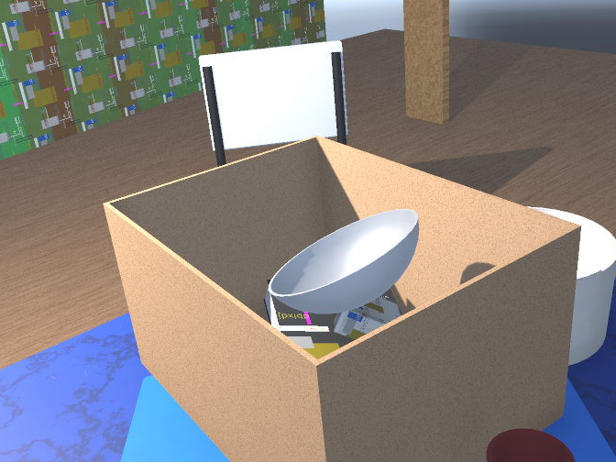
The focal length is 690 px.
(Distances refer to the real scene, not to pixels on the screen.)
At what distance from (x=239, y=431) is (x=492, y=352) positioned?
0.244 metres

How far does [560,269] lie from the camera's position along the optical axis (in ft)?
2.039

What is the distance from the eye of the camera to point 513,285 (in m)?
0.585

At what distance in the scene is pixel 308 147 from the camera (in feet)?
2.988

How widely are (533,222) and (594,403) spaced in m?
0.222

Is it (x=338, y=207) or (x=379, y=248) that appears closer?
(x=379, y=248)

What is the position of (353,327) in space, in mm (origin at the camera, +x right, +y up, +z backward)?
(46, -98, -694)

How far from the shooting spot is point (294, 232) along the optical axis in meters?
0.942

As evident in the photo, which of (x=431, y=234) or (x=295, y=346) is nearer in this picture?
(x=295, y=346)

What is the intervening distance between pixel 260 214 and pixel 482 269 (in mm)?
304

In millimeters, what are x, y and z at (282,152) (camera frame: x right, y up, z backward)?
(-33, 101, -889)

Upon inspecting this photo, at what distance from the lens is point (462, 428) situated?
60.7 centimetres

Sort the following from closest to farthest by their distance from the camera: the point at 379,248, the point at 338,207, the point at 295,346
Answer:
the point at 295,346 → the point at 379,248 → the point at 338,207

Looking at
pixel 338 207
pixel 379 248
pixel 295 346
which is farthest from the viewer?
pixel 338 207

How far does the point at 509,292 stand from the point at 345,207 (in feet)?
1.182

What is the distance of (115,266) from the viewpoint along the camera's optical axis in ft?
8.884

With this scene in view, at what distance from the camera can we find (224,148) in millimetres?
2115

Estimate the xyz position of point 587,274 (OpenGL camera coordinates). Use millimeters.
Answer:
(358, -56, -879)

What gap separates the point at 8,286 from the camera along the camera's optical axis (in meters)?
2.637

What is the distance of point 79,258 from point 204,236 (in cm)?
209.9

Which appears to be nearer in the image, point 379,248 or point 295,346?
point 295,346

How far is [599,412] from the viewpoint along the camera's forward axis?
716 mm

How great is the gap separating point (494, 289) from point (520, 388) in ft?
0.436
